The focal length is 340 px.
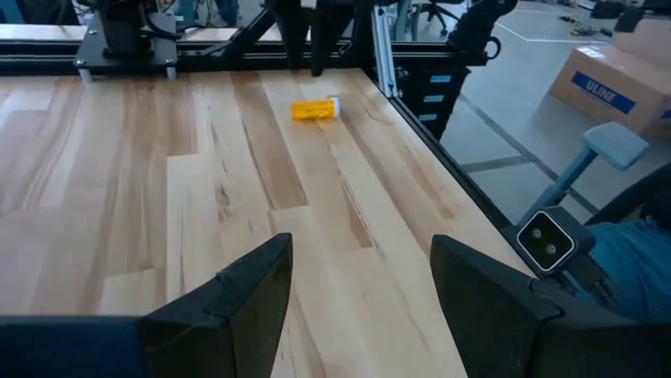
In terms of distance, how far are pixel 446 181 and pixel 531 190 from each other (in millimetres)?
1615

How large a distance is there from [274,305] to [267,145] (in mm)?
339

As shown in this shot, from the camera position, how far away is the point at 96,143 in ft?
1.202

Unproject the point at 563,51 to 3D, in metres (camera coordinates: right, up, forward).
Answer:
(2.385, 1.477, 3.551)

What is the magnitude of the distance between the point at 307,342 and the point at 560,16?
233.36 inches

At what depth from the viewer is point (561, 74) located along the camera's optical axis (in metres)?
2.552

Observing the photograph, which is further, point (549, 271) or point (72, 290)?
point (549, 271)

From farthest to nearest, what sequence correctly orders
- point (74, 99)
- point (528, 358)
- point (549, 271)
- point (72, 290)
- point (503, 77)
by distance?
point (503, 77)
point (74, 99)
point (549, 271)
point (72, 290)
point (528, 358)

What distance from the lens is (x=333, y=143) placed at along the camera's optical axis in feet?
1.391

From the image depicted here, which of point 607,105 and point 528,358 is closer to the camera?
point 528,358

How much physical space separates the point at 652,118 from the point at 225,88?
8.442 feet

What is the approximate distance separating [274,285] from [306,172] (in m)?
0.299

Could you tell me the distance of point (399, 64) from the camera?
0.621 m

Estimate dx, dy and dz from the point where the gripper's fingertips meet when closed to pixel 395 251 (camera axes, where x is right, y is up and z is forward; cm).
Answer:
(4.3, -3.6, 20.3)

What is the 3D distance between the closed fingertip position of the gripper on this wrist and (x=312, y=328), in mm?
165

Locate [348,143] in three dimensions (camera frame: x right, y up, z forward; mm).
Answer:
(14, 61, 428)

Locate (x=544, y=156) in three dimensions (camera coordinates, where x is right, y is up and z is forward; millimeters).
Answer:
(1229, 208, 2004)

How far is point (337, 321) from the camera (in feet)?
0.840

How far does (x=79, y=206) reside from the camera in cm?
30.2

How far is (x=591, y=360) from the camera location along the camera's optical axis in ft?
0.163

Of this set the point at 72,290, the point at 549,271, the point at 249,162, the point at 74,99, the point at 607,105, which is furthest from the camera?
the point at 607,105

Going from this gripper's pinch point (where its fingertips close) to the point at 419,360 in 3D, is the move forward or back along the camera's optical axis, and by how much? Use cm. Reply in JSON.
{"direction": "forward", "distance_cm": 13.3}

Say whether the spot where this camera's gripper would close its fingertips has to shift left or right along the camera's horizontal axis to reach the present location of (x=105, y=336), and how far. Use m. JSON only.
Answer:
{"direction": "left", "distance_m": 0.034}

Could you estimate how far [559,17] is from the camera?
4592 mm

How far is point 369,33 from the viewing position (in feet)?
1.830

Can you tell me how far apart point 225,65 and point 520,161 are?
6.148ft

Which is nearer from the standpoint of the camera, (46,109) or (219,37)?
(46,109)
